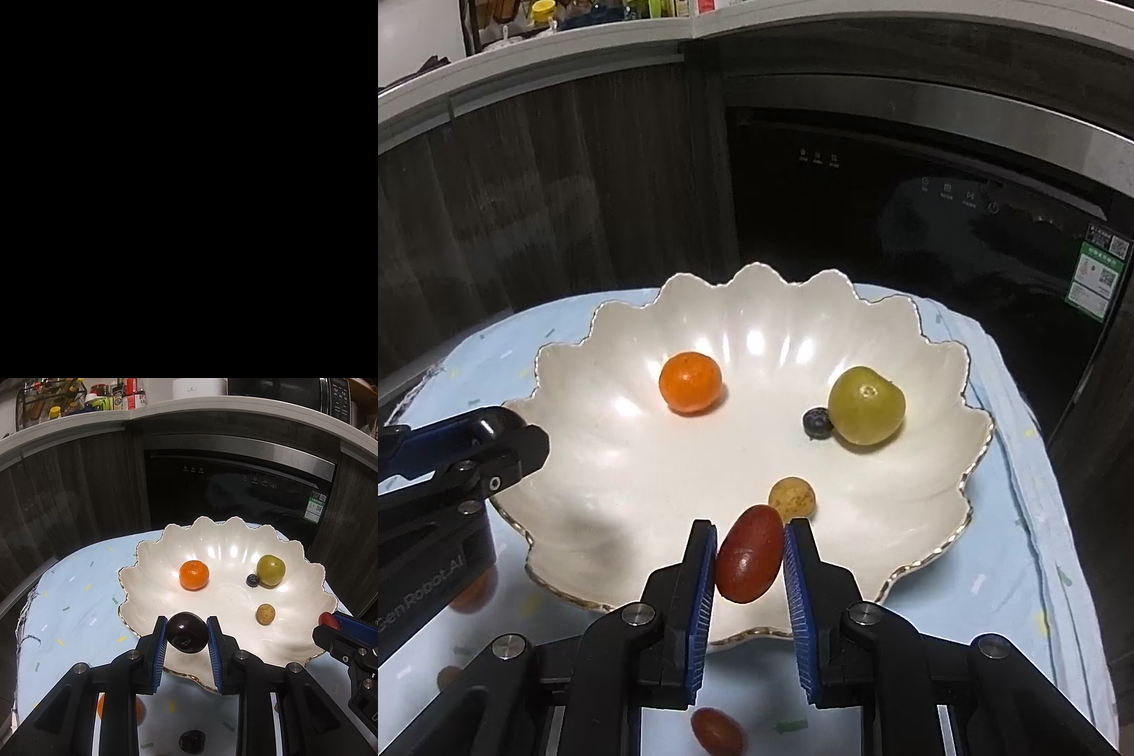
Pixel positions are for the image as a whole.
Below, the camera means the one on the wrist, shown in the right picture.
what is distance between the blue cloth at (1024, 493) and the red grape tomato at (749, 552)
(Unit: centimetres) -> 21.1 centimetres
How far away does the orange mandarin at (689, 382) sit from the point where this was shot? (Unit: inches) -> 11.5 inches
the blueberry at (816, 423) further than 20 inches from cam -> No
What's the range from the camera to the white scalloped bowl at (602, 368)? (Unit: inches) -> 12.3 inches
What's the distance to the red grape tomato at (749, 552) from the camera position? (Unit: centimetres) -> 10.6 centimetres
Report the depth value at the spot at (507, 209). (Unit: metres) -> 0.507 metres
